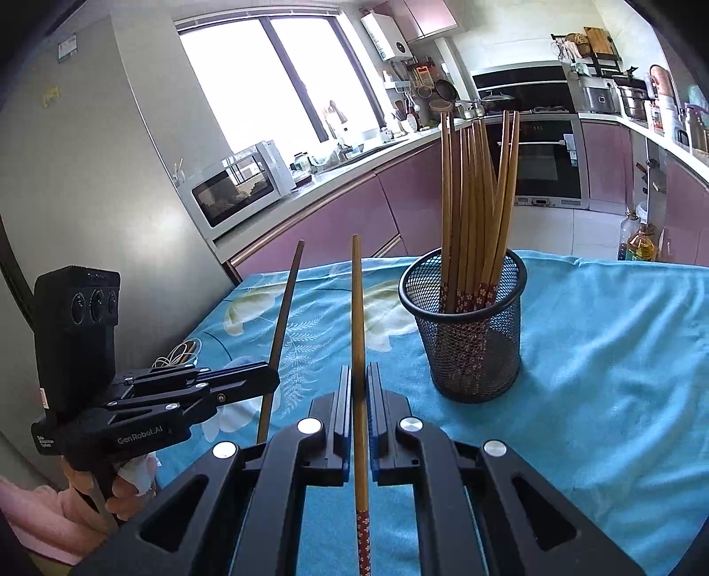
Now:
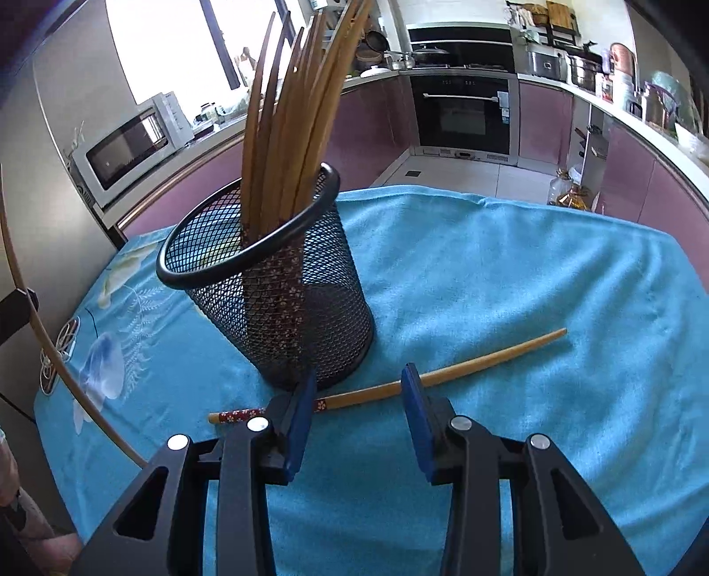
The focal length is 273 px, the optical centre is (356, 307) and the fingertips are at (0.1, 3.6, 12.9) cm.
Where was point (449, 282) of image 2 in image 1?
[563, 325]
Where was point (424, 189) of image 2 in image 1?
[536, 254]
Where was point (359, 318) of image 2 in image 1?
[516, 356]
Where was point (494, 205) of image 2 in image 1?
[586, 265]
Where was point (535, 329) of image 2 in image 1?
[617, 353]
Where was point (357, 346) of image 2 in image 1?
[512, 373]
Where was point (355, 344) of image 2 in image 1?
[511, 373]
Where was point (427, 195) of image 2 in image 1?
[540, 259]
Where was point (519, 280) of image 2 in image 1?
[606, 320]
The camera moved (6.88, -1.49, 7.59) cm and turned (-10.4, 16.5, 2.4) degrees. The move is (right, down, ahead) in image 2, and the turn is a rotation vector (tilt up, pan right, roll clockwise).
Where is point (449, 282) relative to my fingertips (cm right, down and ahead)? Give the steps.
In image 1: (563, 325)
Lens distortion: too large to triangulate
Depth by eye ≈ 17.6 cm
Right of the camera ≈ 6.3 cm
Down from the camera ≈ -1.6 cm
Offset = (right, down, depth) - fingertips = (6.3, -1.6, 17.6) - (0.1, 3.6, 12.9) = (6.2, -5.2, 4.7) cm
Would the fingertips close on that exact spot? no
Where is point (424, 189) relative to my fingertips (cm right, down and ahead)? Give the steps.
In image 1: (536, 254)
Lens distortion: too large to triangulate
Depth by eye ≈ 23.9 cm
Right of the camera ≈ 6.6 cm
Down from the camera ≈ -11.3 cm
Offset = (right, down, depth) - fingertips = (6.6, -11.3, 23.9) - (0.1, 3.6, 12.9) = (6.5, -14.9, 11.0) cm
Would the fingertips close on that exact spot? no
